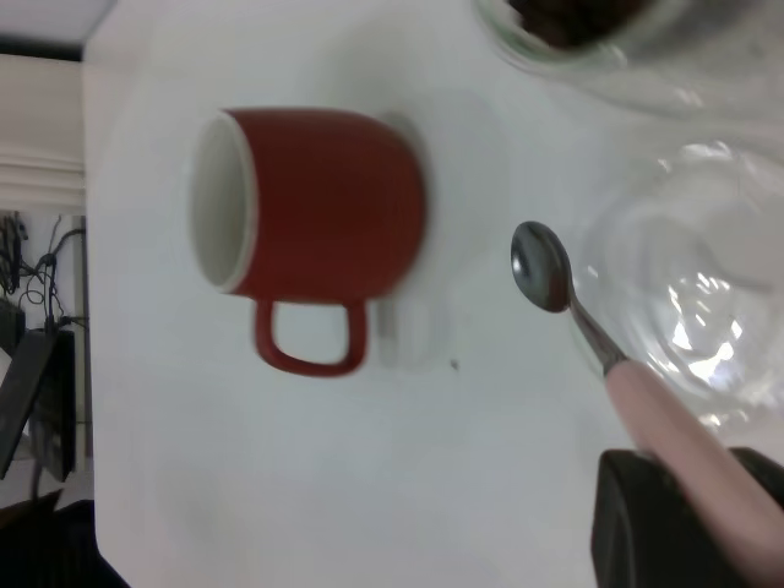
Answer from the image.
If the spoon at (741, 515) swapped spots with whatever lies at the centre of the frame, would the centre item head left or right?
a) left b) right
Answer: b) right
If I tell you to grab whichever is farther left in the image, which do you take, the spoon at (741, 515) or the red cup at (309, 196)?
a) the red cup b) the spoon
Answer: a) the red cup
